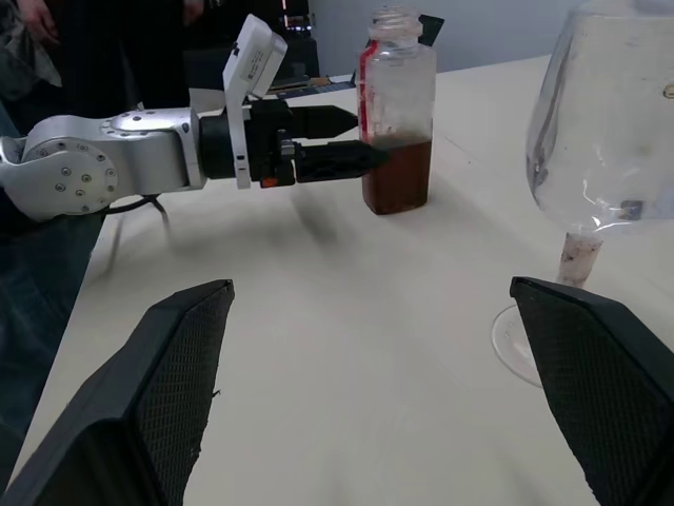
Prompt: the depth at the surface at (453,287)? I need it in cm. Format: JSON
Response: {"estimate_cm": 28.4}

Prompt: the depth at the surface at (73,341)? I need it in cm. Format: JSON
Response: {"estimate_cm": 28.3}

Prompt: the depth at the surface at (342,395)? I need it in cm. Format: JSON
Response: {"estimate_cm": 22.5}

Prompt: the depth at the surface at (479,249)? I need it in cm. Format: JSON
Response: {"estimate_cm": 31.5}

Prompt: the depth at the surface at (174,343)? I need it in cm. Format: JSON
Response: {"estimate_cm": 6.9}

Prompt: the depth at the surface at (383,347)? I need it in cm. Format: JSON
Response: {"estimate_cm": 24.9}

